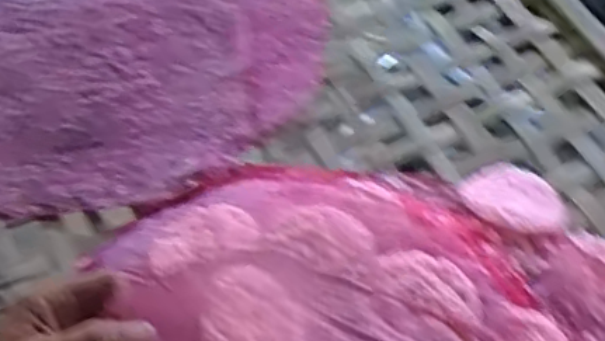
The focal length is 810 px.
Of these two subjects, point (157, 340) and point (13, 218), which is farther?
point (13, 218)

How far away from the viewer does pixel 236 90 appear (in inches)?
28.07

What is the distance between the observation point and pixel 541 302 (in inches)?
22.53

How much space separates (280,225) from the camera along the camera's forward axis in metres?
0.592

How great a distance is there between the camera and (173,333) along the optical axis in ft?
1.444

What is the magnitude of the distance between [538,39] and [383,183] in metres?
0.222

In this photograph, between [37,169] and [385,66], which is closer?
[37,169]

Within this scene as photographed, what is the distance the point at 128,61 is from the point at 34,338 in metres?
0.362

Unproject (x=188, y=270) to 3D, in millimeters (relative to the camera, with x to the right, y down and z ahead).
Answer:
(-65, 56, 461)

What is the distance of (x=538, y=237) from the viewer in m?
0.614

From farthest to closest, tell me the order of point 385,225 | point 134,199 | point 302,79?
point 302,79 > point 134,199 > point 385,225

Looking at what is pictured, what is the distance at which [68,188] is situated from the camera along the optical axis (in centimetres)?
66.0

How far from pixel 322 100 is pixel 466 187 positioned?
0.149 metres

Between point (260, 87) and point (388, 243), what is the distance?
0.214 metres

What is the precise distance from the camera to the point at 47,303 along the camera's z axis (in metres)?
0.444

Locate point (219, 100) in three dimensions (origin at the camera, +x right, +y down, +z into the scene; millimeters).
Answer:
(-72, -61, 705)

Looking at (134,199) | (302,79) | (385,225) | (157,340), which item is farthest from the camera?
(302,79)

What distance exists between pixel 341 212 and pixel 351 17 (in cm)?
23.9

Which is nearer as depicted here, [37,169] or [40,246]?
[37,169]

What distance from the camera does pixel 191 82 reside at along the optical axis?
2.337 feet

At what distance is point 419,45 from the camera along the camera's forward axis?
2.462 ft

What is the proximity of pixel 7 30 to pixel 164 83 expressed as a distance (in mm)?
169

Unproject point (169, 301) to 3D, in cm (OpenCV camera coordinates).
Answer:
(-7.3, 7.1, 44.5)
